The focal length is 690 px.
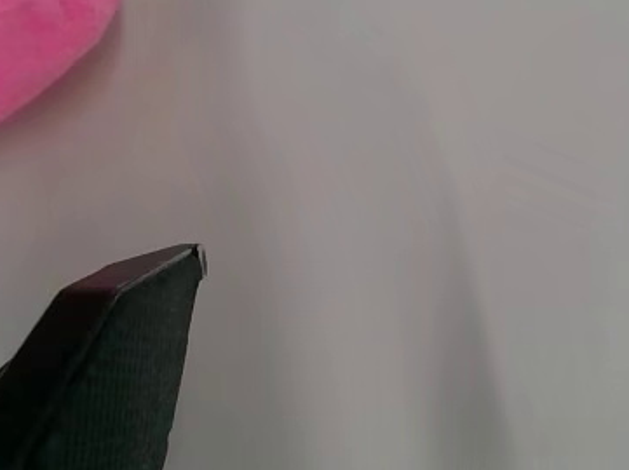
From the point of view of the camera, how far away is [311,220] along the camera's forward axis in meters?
0.182

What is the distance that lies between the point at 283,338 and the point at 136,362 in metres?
0.092

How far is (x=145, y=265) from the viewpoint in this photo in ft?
0.295

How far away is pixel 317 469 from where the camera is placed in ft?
0.512

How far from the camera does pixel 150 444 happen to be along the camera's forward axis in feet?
0.269

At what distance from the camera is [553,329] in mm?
170

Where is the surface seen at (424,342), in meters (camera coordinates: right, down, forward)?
(0.027, 0.026, 0.170)

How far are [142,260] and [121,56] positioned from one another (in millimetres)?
121

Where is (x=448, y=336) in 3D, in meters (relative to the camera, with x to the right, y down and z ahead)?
(0.033, 0.025, 0.170)

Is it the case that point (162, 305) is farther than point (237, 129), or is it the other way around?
point (237, 129)

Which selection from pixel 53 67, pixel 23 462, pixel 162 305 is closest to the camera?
pixel 23 462

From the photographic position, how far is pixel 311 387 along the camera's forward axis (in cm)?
16.4

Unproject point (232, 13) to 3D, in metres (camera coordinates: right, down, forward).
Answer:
(-0.024, -0.066, 0.204)

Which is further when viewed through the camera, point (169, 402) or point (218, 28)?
point (218, 28)

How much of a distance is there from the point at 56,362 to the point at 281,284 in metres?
0.110

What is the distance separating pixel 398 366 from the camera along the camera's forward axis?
0.167 m

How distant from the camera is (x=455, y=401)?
0.164 metres

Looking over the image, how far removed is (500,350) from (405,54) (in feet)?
0.297

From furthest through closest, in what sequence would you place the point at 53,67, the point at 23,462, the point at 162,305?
the point at 53,67 > the point at 162,305 > the point at 23,462

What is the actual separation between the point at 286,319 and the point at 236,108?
6.2cm

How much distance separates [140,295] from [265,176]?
0.355ft

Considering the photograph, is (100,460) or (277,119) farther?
(277,119)

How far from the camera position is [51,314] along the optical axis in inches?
2.87
